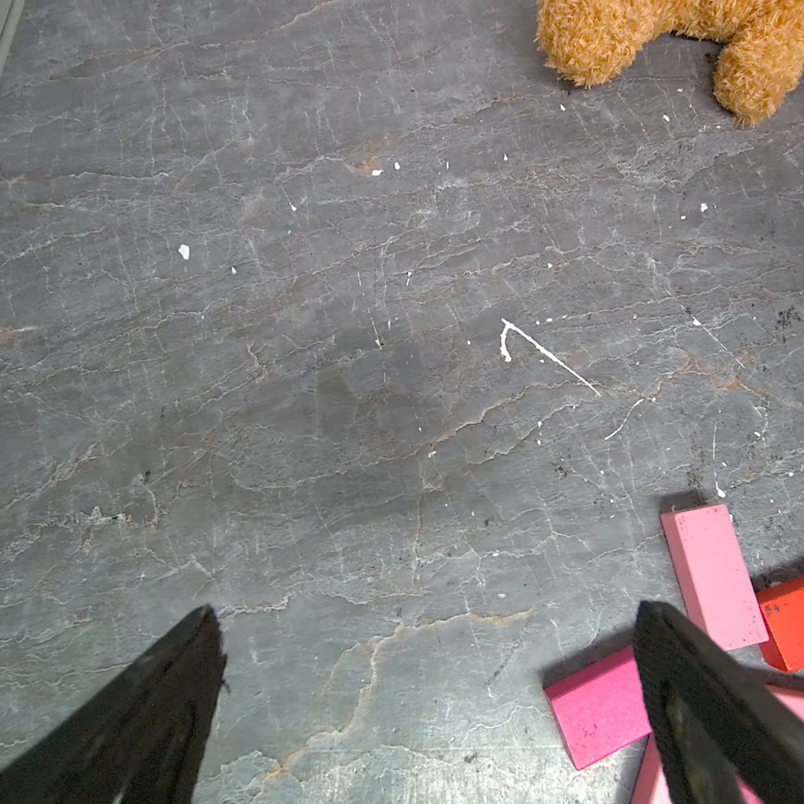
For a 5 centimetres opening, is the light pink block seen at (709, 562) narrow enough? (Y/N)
Y
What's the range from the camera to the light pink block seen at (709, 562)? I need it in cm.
roughly 21.6 centimetres
